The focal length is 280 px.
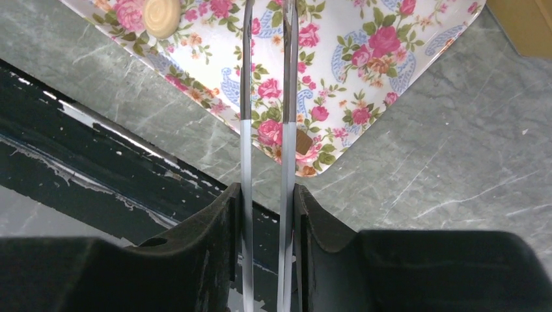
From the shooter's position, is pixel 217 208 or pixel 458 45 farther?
pixel 458 45

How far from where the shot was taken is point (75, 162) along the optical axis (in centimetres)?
27.4

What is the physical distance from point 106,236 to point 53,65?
0.180m

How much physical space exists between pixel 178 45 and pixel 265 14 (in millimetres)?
77

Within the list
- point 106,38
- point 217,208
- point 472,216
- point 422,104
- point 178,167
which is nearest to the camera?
point 217,208

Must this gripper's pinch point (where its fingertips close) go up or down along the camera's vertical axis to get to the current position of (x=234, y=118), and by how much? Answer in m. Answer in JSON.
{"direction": "up", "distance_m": 0.051}

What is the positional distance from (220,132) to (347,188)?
0.141 meters

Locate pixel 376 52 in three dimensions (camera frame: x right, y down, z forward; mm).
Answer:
(80, -86, 237)

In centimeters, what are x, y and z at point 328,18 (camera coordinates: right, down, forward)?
(3.8, -10.9, 22.5)

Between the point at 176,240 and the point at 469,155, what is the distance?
0.300 m

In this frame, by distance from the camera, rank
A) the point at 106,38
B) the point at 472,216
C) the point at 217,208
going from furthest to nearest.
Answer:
the point at 472,216 → the point at 106,38 → the point at 217,208

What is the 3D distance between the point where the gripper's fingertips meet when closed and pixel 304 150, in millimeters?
122

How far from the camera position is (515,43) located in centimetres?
23.4

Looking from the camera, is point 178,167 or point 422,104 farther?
point 178,167

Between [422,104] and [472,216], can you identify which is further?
[472,216]

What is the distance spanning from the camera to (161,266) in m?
0.046

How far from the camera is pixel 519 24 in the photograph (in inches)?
8.46

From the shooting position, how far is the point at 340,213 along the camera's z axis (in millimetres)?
307

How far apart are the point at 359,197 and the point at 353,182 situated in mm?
20

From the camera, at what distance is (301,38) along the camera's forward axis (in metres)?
0.231

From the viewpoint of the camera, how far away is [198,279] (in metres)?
0.061

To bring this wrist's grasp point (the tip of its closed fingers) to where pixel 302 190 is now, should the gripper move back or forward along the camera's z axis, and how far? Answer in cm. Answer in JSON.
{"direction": "back", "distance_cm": 1.9}

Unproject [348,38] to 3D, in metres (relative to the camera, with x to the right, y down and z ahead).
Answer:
(0.056, -0.096, 0.232)

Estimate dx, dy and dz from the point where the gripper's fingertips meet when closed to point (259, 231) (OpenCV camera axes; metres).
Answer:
(-0.018, 0.066, 0.164)

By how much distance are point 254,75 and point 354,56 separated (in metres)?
0.086

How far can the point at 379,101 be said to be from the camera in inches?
9.76

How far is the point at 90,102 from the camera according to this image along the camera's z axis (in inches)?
9.97
